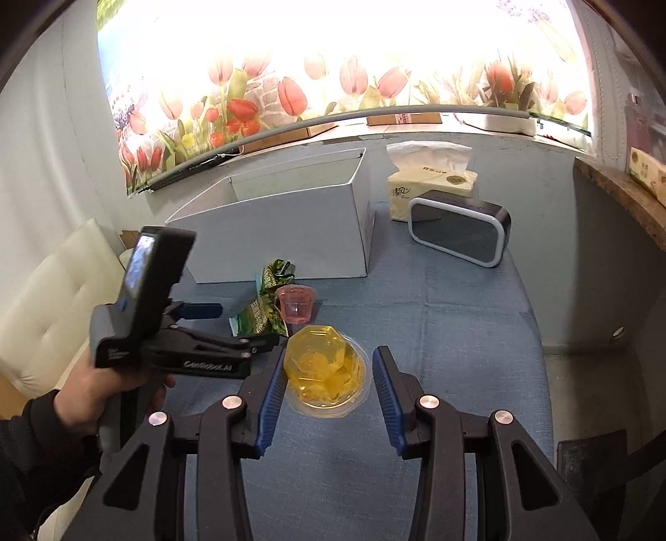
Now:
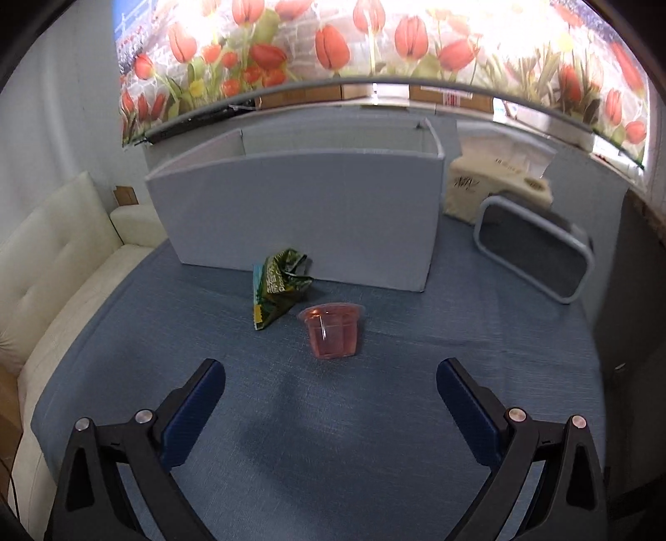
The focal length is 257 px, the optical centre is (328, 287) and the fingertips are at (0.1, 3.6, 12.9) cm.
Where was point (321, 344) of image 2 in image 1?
[284, 315]
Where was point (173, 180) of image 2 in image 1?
[183, 224]
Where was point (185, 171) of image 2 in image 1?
[191, 216]
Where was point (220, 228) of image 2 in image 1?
[226, 253]
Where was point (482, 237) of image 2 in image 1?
[415, 230]
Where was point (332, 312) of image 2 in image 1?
[288, 292]
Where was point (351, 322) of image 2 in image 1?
[304, 298]
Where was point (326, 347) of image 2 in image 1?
[286, 316]
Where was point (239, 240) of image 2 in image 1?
[242, 259]
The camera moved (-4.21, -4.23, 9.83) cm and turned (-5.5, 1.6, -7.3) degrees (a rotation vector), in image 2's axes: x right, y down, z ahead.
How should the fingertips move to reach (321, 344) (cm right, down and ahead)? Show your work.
In image 1: (284, 315)
Lens distortion: small
With the camera's turn undone = (284, 315) rotated by (5.5, -1.6, 7.3) degrees = (275, 284)
Disparity in y = 284 - 344 = -60 px
Pixels from centre = 284 - 287 = -3 px
Depth = (focal length × move down - pixels from centre × move ahead) / disparity = (257 × (-4.23) - (-3) × 9.83) / (-60) = (-1087.11 - (-29.49)) / (-60) = -1057.62 / (-60) = 17.6 cm
Right of the camera = (x - centre x) × depth / focal length = (321 - 328) × 17.6 / 257 = -0.5 cm
Down from the camera = (y - centre y) × depth / focal length = (344 - 287) × 17.6 / 257 = 3.9 cm
Offset = (right, down, depth) - fingertips = (-0.5, 3.9, 17.6) - (0.1, 3.6, 12.9) = (-0.6, 0.3, 4.7) cm
Between the fingers? no
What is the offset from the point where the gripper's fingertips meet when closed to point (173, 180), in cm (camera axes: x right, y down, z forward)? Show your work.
In image 1: (183, 224)
Lens distortion: too large to triangulate
Depth ≈ 19.7 cm
Right of the camera ≈ -14.9 cm
Down from the camera ≈ -10.2 cm
Offset = (right, down, depth) - fingertips = (-14.9, -10.2, 19.7) - (0.1, 3.6, 12.9) = (-15.0, -13.8, 6.8) cm
Between the fingers? no
